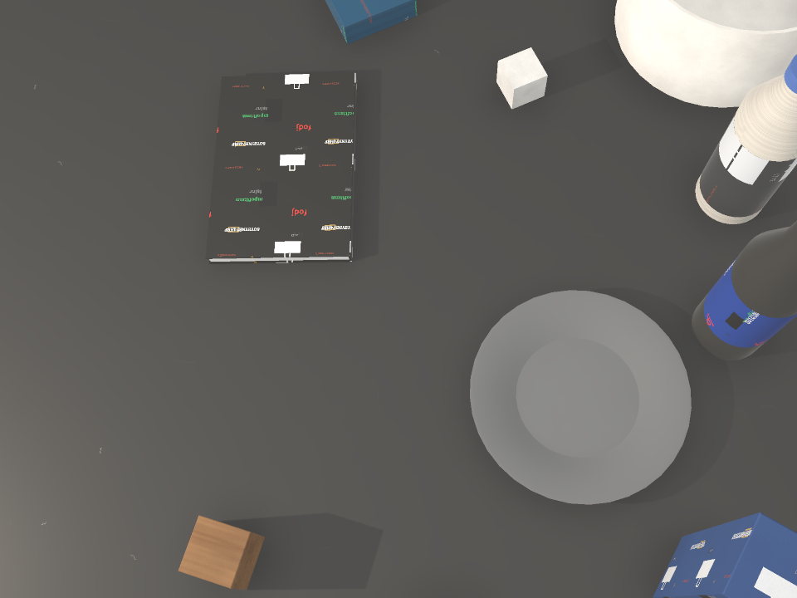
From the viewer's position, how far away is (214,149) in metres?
0.833

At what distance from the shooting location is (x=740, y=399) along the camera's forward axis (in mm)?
720

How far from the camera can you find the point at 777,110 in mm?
629

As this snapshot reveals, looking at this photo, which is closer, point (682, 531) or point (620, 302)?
point (682, 531)

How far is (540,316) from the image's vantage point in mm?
742

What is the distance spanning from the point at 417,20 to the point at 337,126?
150mm

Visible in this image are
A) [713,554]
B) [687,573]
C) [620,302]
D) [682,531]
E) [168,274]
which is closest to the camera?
[713,554]

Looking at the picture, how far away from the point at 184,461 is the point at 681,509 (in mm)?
413

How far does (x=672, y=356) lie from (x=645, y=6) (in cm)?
30.8

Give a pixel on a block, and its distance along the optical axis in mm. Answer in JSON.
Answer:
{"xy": [521, 78], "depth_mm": 798}

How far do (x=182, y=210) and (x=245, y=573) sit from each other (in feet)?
1.115

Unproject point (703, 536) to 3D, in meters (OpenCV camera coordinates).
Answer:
(0.218, 0.170, 0.615)

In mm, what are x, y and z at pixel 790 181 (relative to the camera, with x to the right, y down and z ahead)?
(358, -107, 784)

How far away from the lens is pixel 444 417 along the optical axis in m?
0.731

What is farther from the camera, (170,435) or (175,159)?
(175,159)

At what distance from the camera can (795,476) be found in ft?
2.285

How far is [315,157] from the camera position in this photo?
0.808 metres

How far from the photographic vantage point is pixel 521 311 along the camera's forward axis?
74.1 cm
